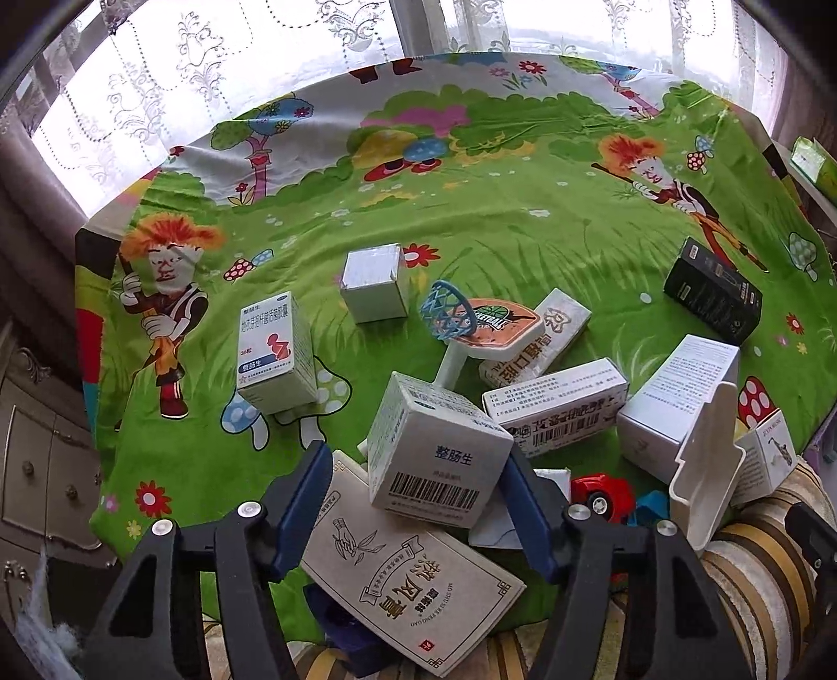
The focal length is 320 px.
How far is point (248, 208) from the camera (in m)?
0.338
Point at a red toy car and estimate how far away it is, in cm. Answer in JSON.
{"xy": [602, 495], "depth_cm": 11.6}
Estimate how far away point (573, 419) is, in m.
0.140
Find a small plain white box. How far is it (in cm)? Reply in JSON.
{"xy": [374, 283], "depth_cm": 20.1}
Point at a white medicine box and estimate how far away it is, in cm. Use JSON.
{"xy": [275, 351], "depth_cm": 17.9}
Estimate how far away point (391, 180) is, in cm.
34.0
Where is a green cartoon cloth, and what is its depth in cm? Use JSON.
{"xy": [497, 236], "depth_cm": 25.4}
